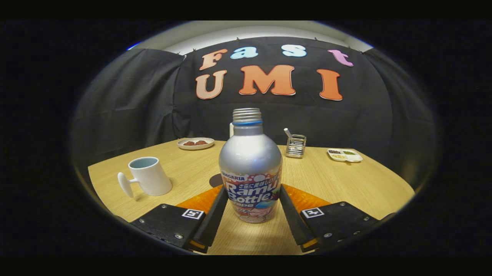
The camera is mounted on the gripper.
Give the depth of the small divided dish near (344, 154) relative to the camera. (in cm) 48.7 cm
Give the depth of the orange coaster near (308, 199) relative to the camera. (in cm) 10.1 cm
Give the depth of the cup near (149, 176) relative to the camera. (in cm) 18.8 cm
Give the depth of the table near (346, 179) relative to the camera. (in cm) 28.0 cm
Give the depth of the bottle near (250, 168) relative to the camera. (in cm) 10.4 cm
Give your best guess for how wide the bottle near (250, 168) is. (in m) 0.059 m
